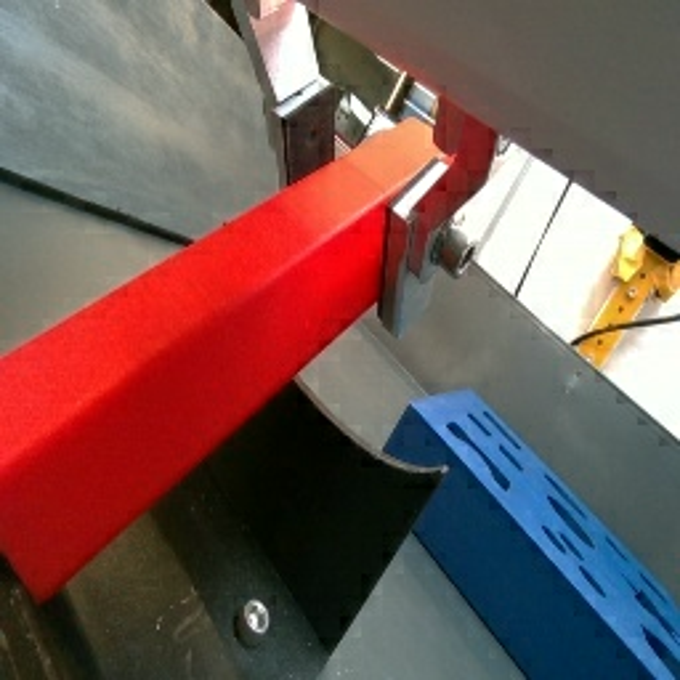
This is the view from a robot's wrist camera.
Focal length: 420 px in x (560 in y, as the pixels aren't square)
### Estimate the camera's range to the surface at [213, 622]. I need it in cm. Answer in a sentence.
I'd say 13.1 centimetres.

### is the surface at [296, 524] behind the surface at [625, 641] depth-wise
no

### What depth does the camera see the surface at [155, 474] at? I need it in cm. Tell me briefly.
Roughly 8.9 centimetres.

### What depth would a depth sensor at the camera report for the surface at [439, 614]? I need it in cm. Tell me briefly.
Close to 22.5 centimetres.

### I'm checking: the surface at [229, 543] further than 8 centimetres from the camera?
yes

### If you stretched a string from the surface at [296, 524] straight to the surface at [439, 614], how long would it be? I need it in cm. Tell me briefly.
Around 11.6 centimetres, point to point.

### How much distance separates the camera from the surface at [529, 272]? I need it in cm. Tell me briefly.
Depth: 60.6 centimetres.

